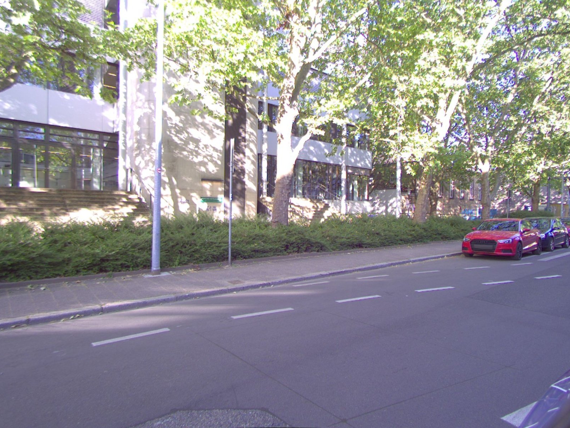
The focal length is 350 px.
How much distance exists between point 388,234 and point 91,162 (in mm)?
16418

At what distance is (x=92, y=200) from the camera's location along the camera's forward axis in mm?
14224

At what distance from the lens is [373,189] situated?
4227cm

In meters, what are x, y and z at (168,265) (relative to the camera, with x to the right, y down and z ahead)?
(-2.77, 1.19, 8.40)

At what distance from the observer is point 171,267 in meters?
8.36

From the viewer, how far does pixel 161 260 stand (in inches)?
326

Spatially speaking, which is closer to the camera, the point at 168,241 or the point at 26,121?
the point at 168,241

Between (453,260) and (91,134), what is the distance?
1919 centimetres

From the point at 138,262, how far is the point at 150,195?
891 centimetres

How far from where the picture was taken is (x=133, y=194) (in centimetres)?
1595

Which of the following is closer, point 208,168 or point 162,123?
point 162,123

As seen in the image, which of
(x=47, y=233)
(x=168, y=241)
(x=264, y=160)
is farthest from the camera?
(x=264, y=160)

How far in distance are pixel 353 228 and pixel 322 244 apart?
282cm

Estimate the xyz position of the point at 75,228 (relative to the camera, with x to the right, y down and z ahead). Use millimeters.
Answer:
(-4851, 319, 8095)

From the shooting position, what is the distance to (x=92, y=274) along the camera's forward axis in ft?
23.8

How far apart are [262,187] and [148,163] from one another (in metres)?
7.01

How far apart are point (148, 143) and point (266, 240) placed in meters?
9.07

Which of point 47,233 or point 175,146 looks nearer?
point 47,233

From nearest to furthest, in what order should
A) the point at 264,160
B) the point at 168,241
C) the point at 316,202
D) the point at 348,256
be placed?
the point at 168,241 < the point at 348,256 < the point at 264,160 < the point at 316,202

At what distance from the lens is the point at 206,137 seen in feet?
58.3

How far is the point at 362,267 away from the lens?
9.93 meters

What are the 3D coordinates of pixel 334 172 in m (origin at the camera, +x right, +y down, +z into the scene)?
(5.19, -4.25, 37.17)

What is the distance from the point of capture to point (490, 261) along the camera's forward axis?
37.3 feet
